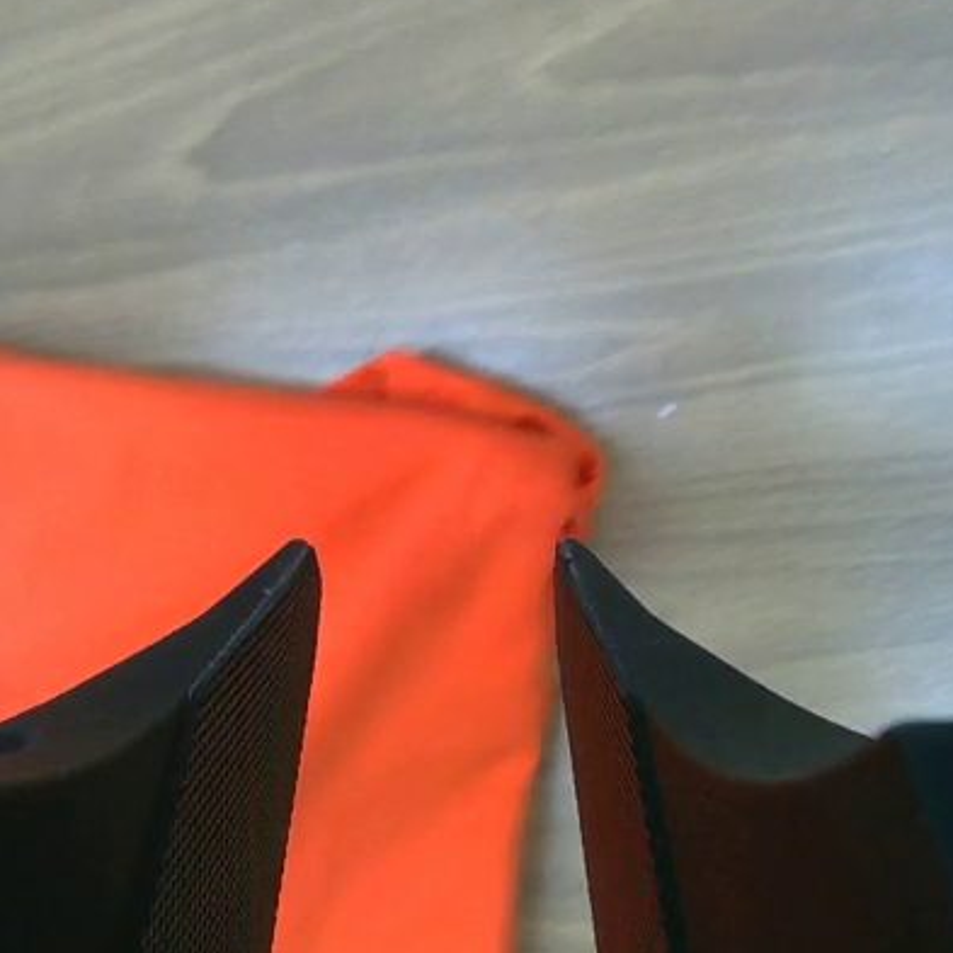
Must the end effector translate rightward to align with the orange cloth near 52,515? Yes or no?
No

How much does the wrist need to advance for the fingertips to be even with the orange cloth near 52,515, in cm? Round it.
7 cm

